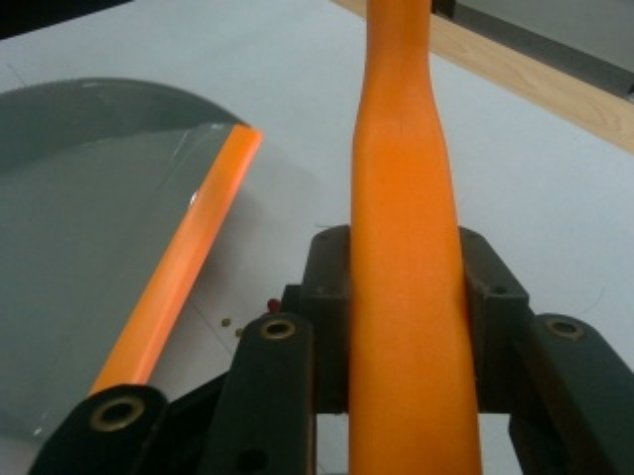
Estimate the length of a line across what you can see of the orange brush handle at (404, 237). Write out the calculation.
Physical size: about 2.2 cm
Edges: (354, 239), (459, 235)
Apparent size = sqrt((459 - 354)^2 + (239 - 235)^2) = 105 px
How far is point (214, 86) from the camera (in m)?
0.357
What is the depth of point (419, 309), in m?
0.082
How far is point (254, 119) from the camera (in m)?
0.330
